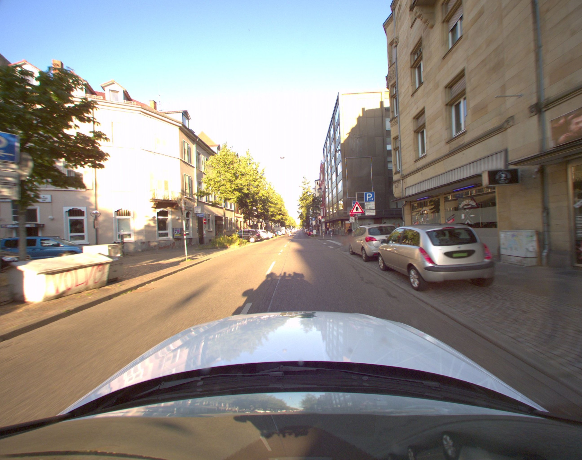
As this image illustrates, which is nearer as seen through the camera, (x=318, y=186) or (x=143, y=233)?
(x=143, y=233)

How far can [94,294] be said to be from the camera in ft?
17.7

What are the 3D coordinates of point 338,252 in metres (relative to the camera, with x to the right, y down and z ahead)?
(2.65, 1.47, 13.45)

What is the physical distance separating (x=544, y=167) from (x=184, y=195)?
26323 mm

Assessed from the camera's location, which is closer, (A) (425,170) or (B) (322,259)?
(B) (322,259)

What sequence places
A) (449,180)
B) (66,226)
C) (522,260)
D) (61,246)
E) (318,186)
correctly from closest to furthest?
(522,260), (449,180), (61,246), (66,226), (318,186)

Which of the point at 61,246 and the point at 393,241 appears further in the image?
the point at 61,246

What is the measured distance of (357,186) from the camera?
3463 cm

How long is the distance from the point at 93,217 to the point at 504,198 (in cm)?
2727

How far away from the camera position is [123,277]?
7.08 m

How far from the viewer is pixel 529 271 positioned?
5731 mm

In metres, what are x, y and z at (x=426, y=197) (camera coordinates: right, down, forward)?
(7.25, -1.70, 12.03)

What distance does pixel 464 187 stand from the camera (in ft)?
30.1

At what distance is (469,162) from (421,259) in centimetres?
661

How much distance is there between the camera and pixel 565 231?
19.1ft

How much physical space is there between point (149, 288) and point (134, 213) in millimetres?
17629

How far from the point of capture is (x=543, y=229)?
627 centimetres

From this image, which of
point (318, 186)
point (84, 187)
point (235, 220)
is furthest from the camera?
point (318, 186)

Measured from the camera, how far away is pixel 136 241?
2011 cm

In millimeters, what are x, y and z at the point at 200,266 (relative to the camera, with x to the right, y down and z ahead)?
(-4240, 1655, 9808)

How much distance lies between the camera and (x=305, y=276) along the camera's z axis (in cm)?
702

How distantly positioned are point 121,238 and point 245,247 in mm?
11081

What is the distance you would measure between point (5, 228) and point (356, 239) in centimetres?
2633
